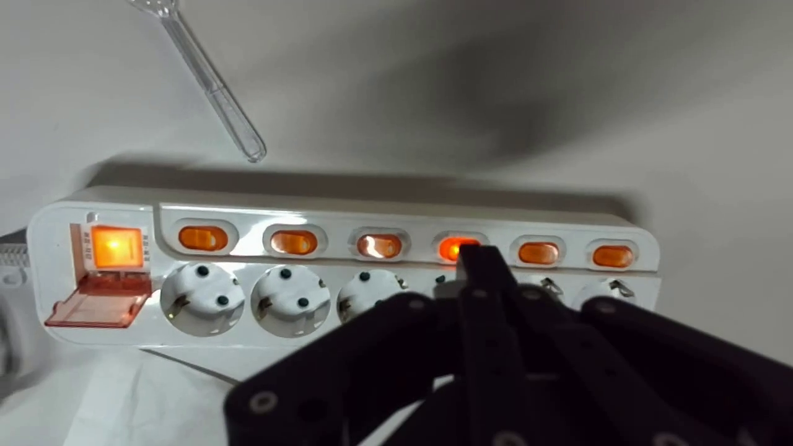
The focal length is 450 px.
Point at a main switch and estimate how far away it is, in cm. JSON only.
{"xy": [116, 247], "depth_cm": 21.2}
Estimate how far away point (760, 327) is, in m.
0.313
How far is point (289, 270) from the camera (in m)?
0.236
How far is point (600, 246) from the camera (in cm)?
24.0
